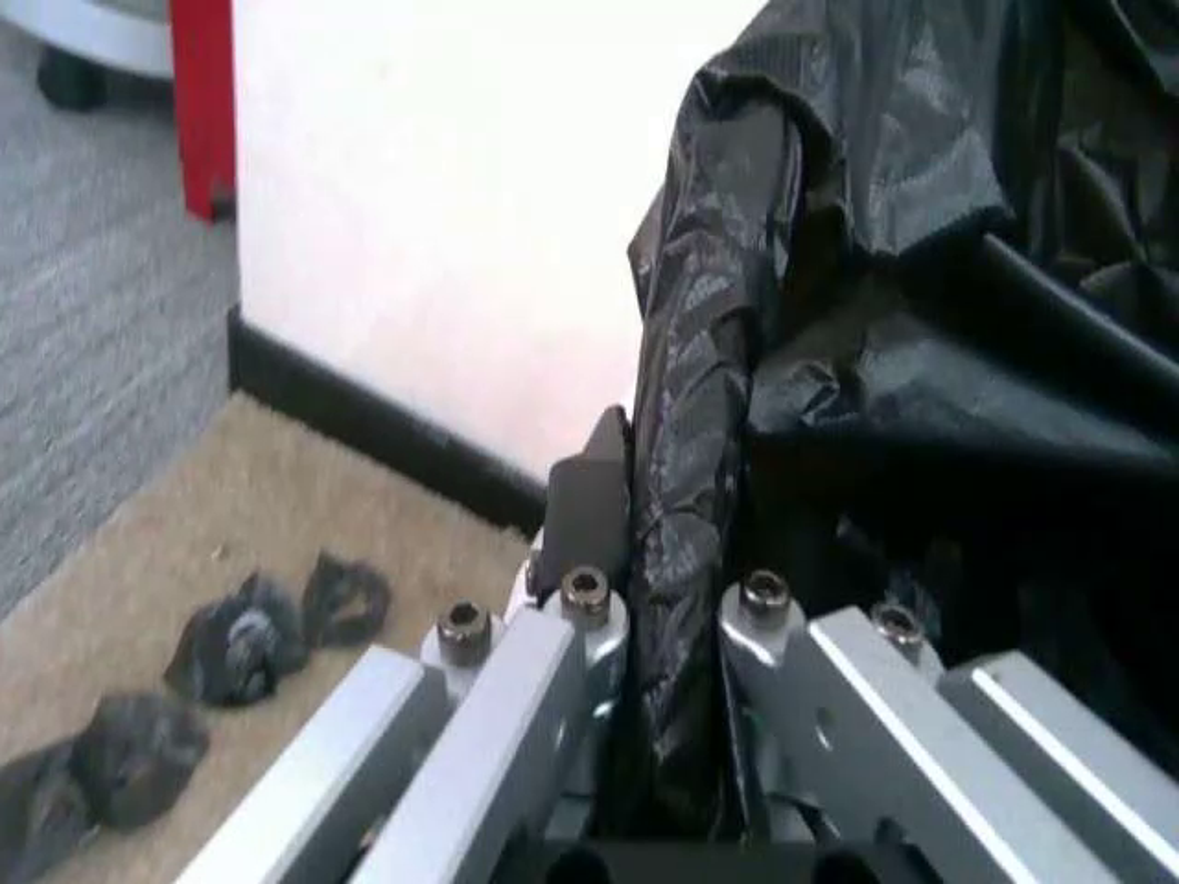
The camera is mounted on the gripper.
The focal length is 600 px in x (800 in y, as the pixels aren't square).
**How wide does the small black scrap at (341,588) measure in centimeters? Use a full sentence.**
The real width of the small black scrap at (341,588) is roughly 5.8 centimeters.

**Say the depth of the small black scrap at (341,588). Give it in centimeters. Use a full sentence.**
The small black scrap at (341,588) appears at a camera distance of 45.2 centimeters.

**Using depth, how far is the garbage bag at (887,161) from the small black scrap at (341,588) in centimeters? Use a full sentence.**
The 3D distance between the garbage bag at (887,161) and the small black scrap at (341,588) comes to 42.7 centimeters.

